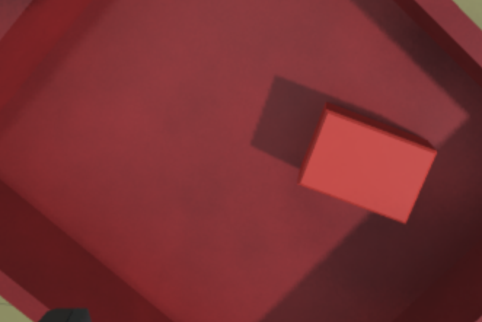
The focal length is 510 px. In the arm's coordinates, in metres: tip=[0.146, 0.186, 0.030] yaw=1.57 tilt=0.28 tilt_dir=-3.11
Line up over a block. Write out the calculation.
Block: at (366, 162)
Where the gripper would land: (348, 158)
Offset right in the image ~ 0.006 m
Offset up in the image ~ -0.002 m
Image right, in the arm's axes = (cos(yaw), sin(yaw)) = (cos(1.57), sin(1.57)) = (0.001, 1.000)
Image up, in the arm's axes = (-sin(yaw), cos(yaw)) = (-1.000, 0.001)
Move = offset right * image right + offset up * image up = 0.006 * (0.001, 1.000) + (-0.002) * (-1.000, 0.001) = (0.002, 0.006) m
Target = tip + move = (0.146, 0.186) + (0.002, 0.006) = (0.148, 0.192) m
Length of the move = sqrt(0.002**2 + 0.006**2) = 0.006 m
Lined up already (within 0.02 m)? 0.006 < 0.02, so yes
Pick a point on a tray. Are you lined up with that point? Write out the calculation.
Tray: at (201, 133)
Where the gripper would land: (348, 158)
Offset right in the image ~ -0.060 m
Offset up in the image ~ 0.004 m
Image right, in the arm's axes = (cos(yaw), sin(yaw)) = (cos(1.57), sin(1.57)) = (0.001, 1.000)
Image up, in the arm's axes = (-sin(yaw), cos(yaw)) = (-1.000, 0.001)
Move = offset right * image right + offset up * image up = -0.060 * (0.001, 1.000) + 0.004 * (-1.000, 0.001) = (-0.004, -0.060) m
Target = tip + move = (0.146, 0.186) + (-0.004, -0.060) = (0.142, 0.126) m
Length of the move = sqrt((-0.004)**2 + (-0.060)**2) = 0.060 m
Lined up (within 0.02 m)? 0.060 >= 0.02, so no
